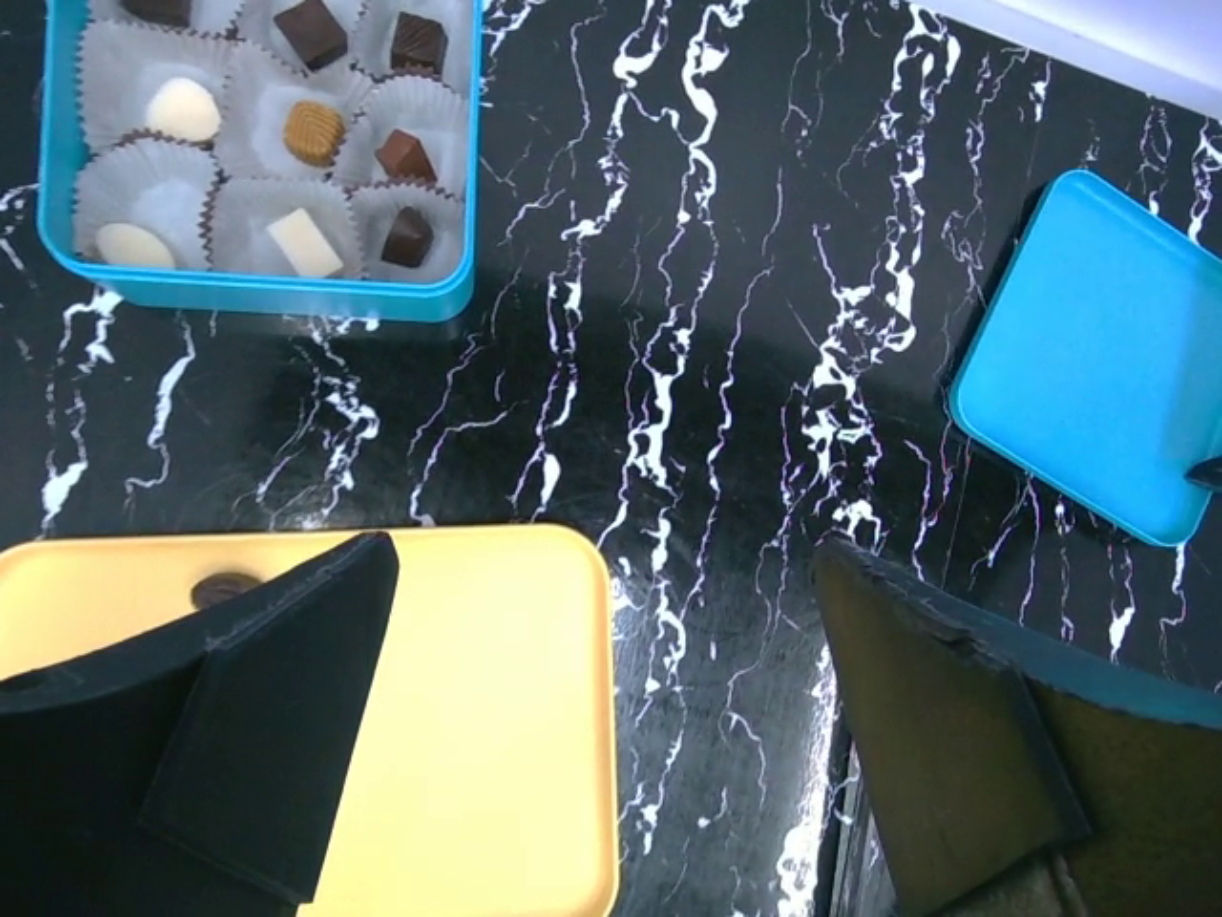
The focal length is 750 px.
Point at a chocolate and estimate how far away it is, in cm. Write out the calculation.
Location: (308, 130)
Endpoints: (302, 159), (324, 104)
Size in the image = √((324 - 302)² + (159 - 104)²) = 59 px
Real size ≈ 2.9 cm
Depth = focal length · real size / size in the image = 750 · 2.9 / 59 = 36.9 cm
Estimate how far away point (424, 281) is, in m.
0.386
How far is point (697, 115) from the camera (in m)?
0.429
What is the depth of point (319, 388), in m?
0.387
